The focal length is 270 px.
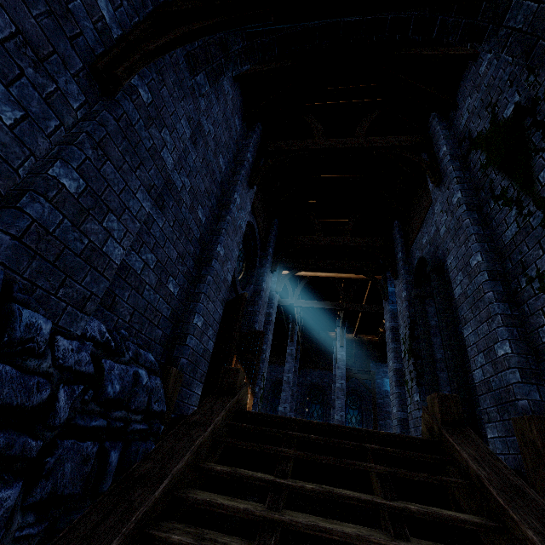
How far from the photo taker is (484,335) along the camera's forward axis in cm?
412

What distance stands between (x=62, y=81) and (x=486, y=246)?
5.75 m

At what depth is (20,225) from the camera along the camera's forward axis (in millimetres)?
1846

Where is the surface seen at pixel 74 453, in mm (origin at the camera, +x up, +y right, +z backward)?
(-1341, -1467, -2020)

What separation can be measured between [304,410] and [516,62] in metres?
22.7

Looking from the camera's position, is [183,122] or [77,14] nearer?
[77,14]

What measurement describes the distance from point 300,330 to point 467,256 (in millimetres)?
17210

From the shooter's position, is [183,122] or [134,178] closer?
[134,178]

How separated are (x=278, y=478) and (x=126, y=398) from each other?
1.66 meters

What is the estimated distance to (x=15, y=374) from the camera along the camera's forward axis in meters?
1.61

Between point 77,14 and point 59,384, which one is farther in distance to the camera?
point 77,14

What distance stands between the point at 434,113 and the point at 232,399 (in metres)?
7.87

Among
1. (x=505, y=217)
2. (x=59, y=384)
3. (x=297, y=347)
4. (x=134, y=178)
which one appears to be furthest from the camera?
(x=297, y=347)

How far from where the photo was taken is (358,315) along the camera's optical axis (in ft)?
66.4

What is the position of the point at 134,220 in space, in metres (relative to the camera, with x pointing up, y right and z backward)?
(0.56, -1.48, -2.91)

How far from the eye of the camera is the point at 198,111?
165 inches

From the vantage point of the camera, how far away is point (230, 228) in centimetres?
577

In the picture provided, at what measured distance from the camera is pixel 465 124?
5.67 metres

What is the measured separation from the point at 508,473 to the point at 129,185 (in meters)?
4.63

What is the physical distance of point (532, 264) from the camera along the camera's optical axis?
3613 millimetres

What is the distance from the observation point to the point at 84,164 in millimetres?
2299

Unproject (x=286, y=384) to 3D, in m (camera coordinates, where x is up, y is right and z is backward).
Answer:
(-6.49, 0.81, -15.80)

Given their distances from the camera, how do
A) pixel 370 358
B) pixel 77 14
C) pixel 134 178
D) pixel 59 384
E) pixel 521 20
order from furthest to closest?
pixel 370 358 > pixel 521 20 > pixel 134 178 > pixel 77 14 > pixel 59 384
